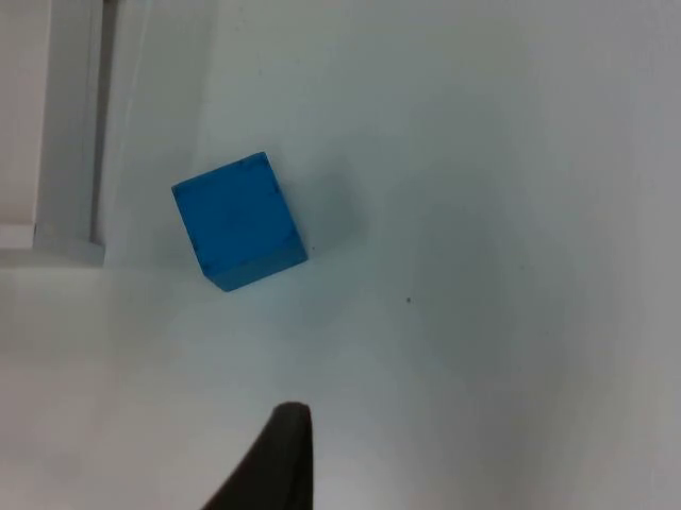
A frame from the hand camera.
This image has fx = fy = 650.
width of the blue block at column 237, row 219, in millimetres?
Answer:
roughly 50 mm
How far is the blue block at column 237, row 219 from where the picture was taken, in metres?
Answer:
roughly 0.312 m
